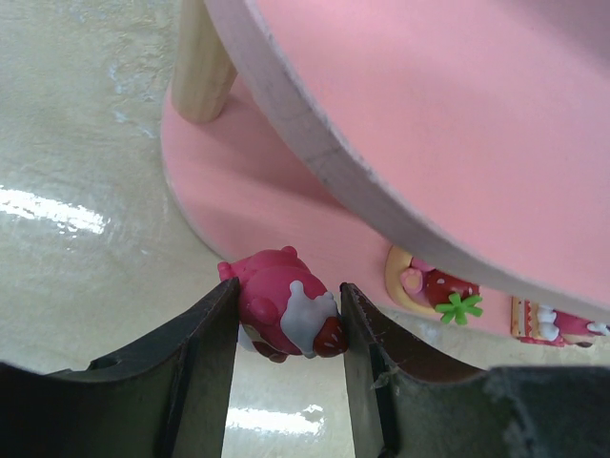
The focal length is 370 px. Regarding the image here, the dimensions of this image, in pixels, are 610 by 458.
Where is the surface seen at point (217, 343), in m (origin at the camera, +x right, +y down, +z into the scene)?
(-0.027, 0.033, 0.109)

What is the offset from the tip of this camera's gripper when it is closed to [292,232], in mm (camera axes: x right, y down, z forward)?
(-4, -24, 82)

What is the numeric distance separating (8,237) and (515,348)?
1.264 ft

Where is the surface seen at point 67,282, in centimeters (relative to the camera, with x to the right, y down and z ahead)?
(-13.5, 2.8, 20.3)

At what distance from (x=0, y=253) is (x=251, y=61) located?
204 millimetres

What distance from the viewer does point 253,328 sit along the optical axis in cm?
12.9

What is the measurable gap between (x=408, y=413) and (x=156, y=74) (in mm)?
250

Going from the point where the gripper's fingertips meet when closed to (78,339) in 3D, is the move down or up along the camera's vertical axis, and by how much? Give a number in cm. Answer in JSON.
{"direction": "down", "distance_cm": 3.4}

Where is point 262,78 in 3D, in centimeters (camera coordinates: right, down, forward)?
(-0.8, -2.6, 6.4)

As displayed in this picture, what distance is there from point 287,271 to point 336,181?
7.1 centimetres

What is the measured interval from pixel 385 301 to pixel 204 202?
141 mm

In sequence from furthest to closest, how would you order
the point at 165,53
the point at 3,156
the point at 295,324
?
the point at 165,53 → the point at 3,156 → the point at 295,324

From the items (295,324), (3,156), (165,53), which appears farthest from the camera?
(165,53)

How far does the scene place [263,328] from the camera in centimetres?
12.6

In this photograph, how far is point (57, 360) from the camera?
0.197 metres

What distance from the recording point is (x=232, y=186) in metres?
0.219

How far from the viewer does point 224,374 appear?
0.118m

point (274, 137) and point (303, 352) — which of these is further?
point (274, 137)

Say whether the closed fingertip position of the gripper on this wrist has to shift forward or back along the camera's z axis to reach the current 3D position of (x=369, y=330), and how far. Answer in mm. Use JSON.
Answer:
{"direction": "back", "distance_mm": 51}

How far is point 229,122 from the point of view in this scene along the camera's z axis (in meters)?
0.223

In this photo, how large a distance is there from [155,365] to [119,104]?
205 mm

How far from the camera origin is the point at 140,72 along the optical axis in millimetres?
233

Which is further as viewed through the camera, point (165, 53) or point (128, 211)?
point (165, 53)

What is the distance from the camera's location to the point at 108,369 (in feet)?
0.230

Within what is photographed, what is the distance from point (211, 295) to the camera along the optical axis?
13.1 cm

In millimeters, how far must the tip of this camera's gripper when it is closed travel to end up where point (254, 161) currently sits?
107

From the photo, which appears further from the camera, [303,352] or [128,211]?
[128,211]
